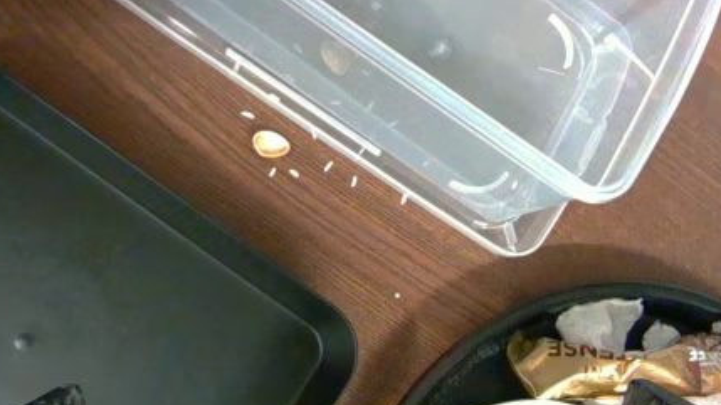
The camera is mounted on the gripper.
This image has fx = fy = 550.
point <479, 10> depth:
36.4 cm
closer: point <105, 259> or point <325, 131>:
point <105, 259>
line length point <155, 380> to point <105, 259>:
6.6 cm
